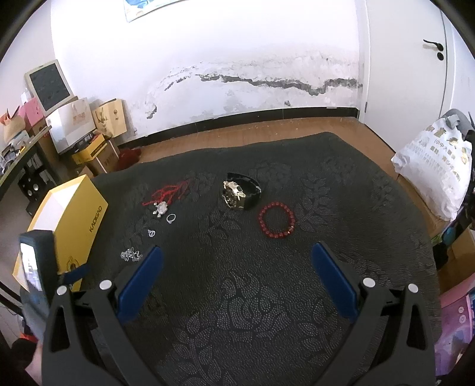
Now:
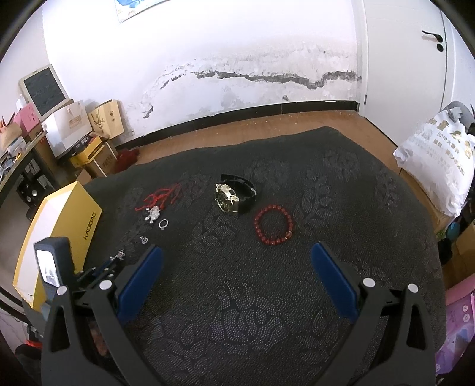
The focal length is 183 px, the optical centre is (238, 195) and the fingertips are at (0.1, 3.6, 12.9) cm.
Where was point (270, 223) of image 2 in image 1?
[274, 218]
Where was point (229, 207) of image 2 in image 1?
[236, 203]
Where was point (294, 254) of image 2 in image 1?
[296, 246]
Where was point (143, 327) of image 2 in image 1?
[148, 317]
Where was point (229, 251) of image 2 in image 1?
[235, 243]
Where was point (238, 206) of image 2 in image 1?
[244, 202]
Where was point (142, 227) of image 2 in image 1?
[150, 221]
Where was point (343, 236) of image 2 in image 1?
[340, 232]
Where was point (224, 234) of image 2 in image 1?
[230, 228]
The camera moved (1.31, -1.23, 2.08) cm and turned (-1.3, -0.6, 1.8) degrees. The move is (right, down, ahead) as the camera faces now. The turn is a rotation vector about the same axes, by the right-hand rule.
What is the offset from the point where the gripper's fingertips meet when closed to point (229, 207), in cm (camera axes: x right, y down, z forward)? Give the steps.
Same point in image 1: (236, 203)
Lens distortion: small
With the camera's turn undone = (236, 203) rotated by (1.3, 0.6, -1.8) degrees = (238, 199)
Disparity in x = 238 - 229 = 9 px, too small to triangulate
Estimated depth ≈ 28.0 cm
Right of the camera ≈ -1.4 cm
Down from the camera ≈ 2.0 cm
From the fingertips = (right, down, depth) - fingertips = (-1.4, 2.0, 28.0) - (0.1, 3.6, 12.9) = (-1.5, -1.6, 15.1) cm
Would the fingertips close on that exact spot? no
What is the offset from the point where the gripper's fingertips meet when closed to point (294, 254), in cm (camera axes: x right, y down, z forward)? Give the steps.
Same point in image 1: (296, 246)
Lens distortion: small
With the camera's turn undone = (296, 246) rotated by (1.3, 0.6, -1.8) degrees = (299, 240)
Disparity in y = 240 - 254 = -14 px
Pixels from centre = 240 - 195 = 45 px
Depth = (focal length × move down - pixels from centre × move ahead) / disparity = (183 × (-1.23) - 45 × 2.08) / (-14) = (-225.09 - 93.6) / (-14) = -318.69 / (-14) = 22.8 cm
Right of the camera ≈ 7.5 cm
Down from the camera ≈ 7.9 cm
From the fingertips = (right, down, depth) - fingertips = (7.5, 7.9, 22.8) - (0.1, 3.6, 12.9) = (7.4, 4.3, 9.9) cm
Would the fingertips close on that exact spot? no
